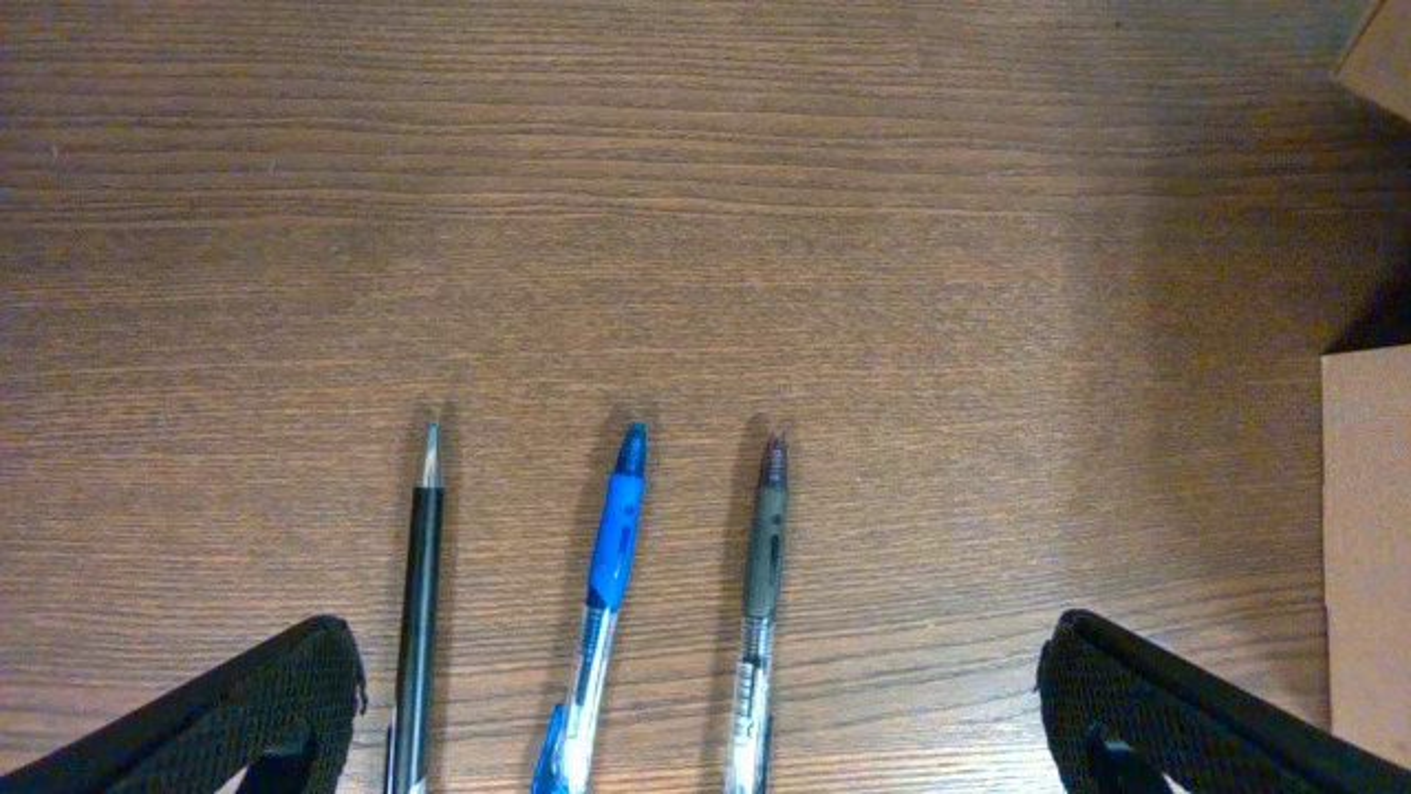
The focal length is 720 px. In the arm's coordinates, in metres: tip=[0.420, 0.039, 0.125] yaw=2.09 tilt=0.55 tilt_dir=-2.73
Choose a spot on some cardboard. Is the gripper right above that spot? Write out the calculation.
Cardboard: at (1363, 376)
Where the gripper would land: (676, 540)
Error right in the picture: about 0.228 m
Error up in the picture: about 0.056 m
Picture right, in the arm's axes = (cos(yaw), sin(yaw)) = (cos(2.09), sin(2.09)) = (-0.496, 0.868)
Picture up, in the arm's axes = (-sin(yaw), cos(yaw)) = (-0.868, -0.496)
Move = error right * picture right + error up * picture up = 0.228 * (-0.496, 0.868) + 0.056 * (-0.868, -0.496) = (-0.162, 0.170) m
New position = tip + move = (0.420, 0.039) + (-0.162, 0.170) = (0.258, 0.209) m
Distance to move = sqrt((-0.162)^2 + 0.170^2) = 0.235 m
Lined up (within 0.02 m)? 0.235 >= 0.02, so no
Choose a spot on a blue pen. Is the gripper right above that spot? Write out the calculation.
Blue pen: at (565, 759)
Where the gripper would land: (676, 540)
Error right in the picture: about -0.033 m
Error up in the picture: about -0.065 m
Picture right, in the arm's axes = (cos(yaw), sin(yaw)) = (cos(2.09), sin(2.09)) = (-0.496, 0.868)
Picture up, in the arm's axes = (-sin(yaw), cos(yaw)) = (-0.868, -0.496)
Move = error right * picture right + error up * picture up = -0.033 * (-0.496, 0.868) + (-0.065) * (-0.868, -0.496) = (0.073, 0.004) m
New position = tip + move = (0.420, 0.039) + (0.073, 0.004) = (0.493, 0.043) m
Distance to move = sqrt(0.073^2 + 0.004^2) = 0.073 m
Lined up (within 0.02 m)? 0.073 >= 0.02, so no
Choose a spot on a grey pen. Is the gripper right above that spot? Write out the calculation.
Grey pen: at (752, 726)
Where the gripper would land: (676, 540)
Error right in the picture: about 0.024 m
Error up in the picture: about -0.056 m
Picture right, in the arm's axes = (cos(yaw), sin(yaw)) = (cos(2.09), sin(2.09)) = (-0.496, 0.868)
Picture up, in the arm's axes = (-sin(yaw), cos(yaw)) = (-0.868, -0.496)
Move = error right * picture right + error up * picture up = 0.024 * (-0.496, 0.868) + (-0.056) * (-0.868, -0.496) = (0.037, 0.049) m
New position = tip + move = (0.420, 0.039) + (0.037, 0.049) = (0.457, 0.088) m
Distance to move = sqrt(0.037^2 + 0.049^2) = 0.061 m
Lined up (within 0.02 m)? 0.061 >= 0.02, so no
